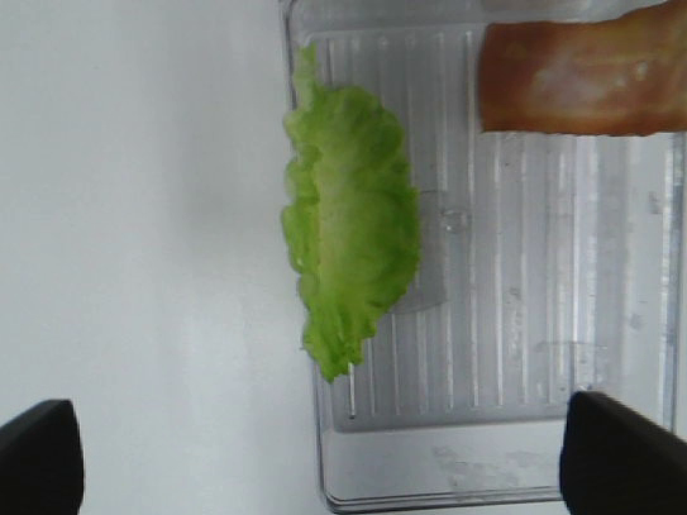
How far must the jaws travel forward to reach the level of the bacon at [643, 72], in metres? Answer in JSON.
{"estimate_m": 0.132}

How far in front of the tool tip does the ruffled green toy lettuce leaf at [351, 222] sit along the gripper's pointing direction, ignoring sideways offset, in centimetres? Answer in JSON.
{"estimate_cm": 14.1}

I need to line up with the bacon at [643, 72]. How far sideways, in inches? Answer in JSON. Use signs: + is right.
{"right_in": 4.6}

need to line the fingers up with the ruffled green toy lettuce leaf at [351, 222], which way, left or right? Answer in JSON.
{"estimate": "right"}

